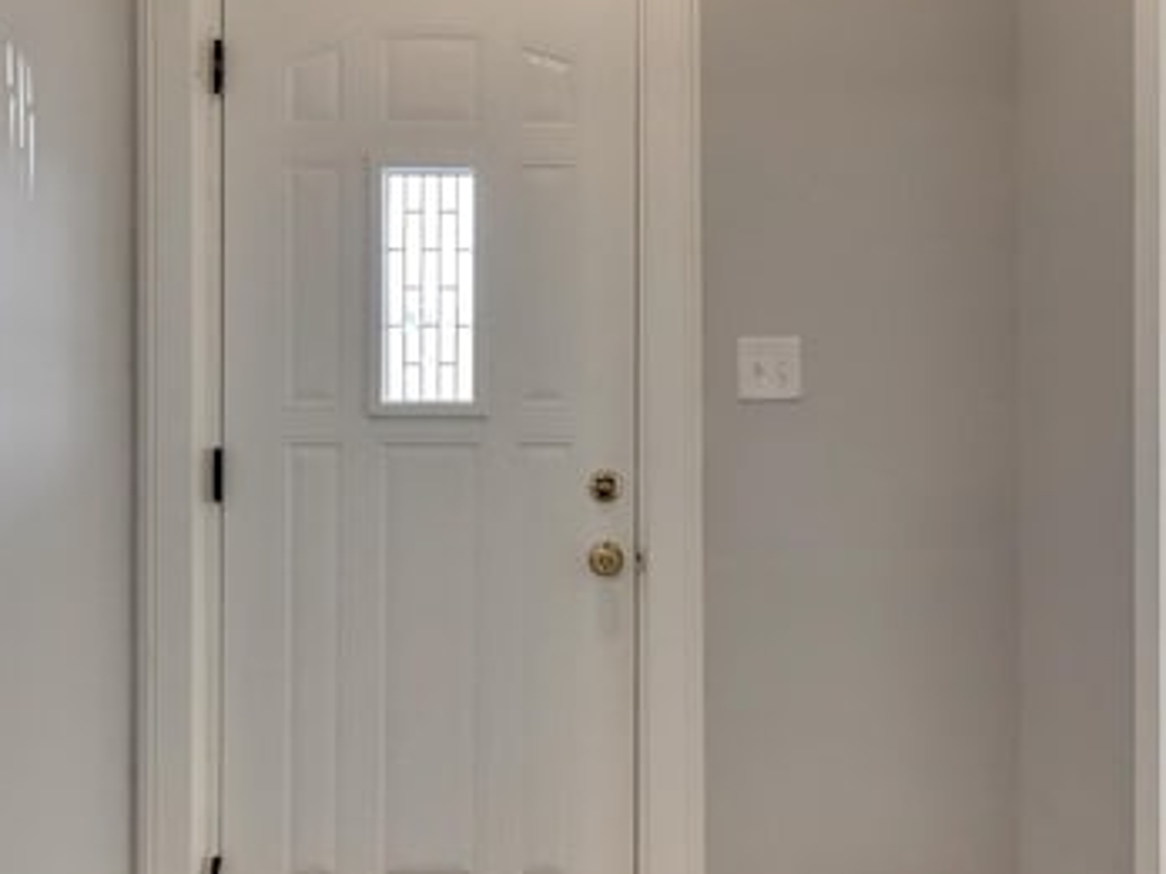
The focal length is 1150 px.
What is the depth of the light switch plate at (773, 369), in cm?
215.2
